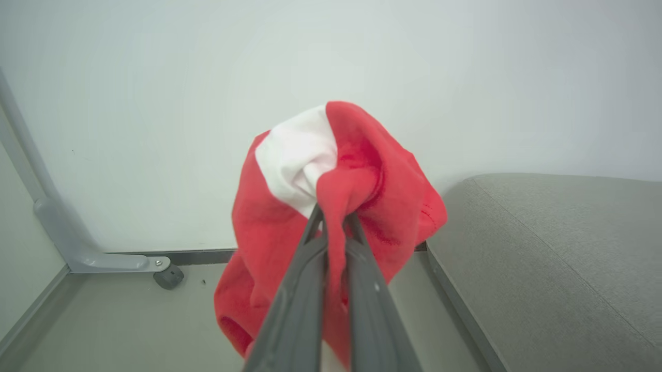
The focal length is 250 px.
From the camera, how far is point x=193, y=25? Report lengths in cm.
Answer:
Around 40.3cm
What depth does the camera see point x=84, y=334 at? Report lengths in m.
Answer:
Around 0.491m
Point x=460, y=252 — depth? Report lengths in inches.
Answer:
Around 22.8in
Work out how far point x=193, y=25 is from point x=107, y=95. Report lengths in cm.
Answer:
Around 20.4cm
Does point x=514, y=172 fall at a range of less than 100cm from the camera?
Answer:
Yes
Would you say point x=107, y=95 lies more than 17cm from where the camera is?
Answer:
Yes
